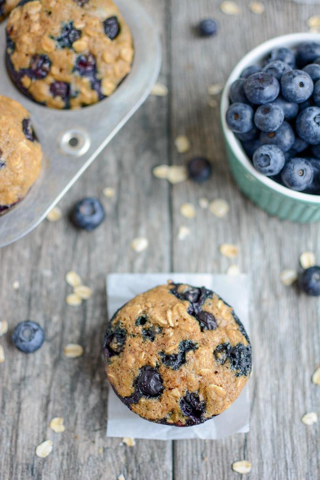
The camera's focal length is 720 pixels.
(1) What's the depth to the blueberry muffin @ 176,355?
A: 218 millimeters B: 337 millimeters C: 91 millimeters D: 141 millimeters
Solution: B
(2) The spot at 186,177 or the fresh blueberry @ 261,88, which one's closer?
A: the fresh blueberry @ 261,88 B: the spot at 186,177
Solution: A
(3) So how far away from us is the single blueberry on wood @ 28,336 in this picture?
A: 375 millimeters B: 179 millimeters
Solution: A
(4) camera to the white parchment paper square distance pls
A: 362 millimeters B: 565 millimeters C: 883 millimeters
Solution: A
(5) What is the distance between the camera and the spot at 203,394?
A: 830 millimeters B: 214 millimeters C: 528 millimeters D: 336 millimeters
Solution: D
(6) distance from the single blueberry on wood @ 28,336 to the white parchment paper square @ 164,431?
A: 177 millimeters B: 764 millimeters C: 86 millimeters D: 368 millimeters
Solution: C
